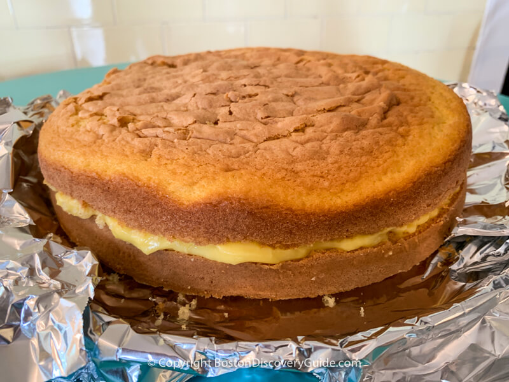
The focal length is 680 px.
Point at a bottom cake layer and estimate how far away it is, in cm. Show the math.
Location: (261, 274)
Edges: (77, 242), (439, 245)
Size in the image = sqrt((439 - 77)^2 + (245 - 242)^2) = 362 px
Physical size: about 19.1 cm
Depth = focal length * physical size / size in the image = 680 * 19.1 / 362 = 35.9 cm
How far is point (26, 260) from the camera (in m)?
0.346
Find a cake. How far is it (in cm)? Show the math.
Location: (257, 172)
Edges: (44, 172), (464, 169)
Size in the image = sqrt((464 - 44)^2 + (172 - 169)^2) = 420 px
Physical size: about 22.3 cm
Depth = focal length * physical size / size in the image = 680 * 22.3 / 420 = 36.1 cm
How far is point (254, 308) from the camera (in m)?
0.354
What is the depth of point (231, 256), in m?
0.337
